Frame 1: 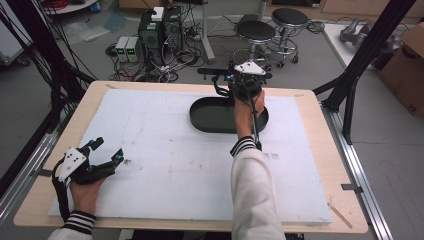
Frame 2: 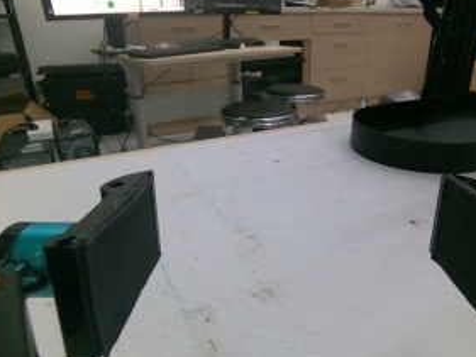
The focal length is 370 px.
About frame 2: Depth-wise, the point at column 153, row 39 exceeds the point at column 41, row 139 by 948 millimeters.
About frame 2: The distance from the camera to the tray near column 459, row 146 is 322 millimeters.
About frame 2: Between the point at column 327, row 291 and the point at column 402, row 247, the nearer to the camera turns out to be the point at column 327, row 291.
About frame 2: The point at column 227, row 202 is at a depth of 300 millimeters.
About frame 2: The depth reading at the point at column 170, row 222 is 276 millimeters.
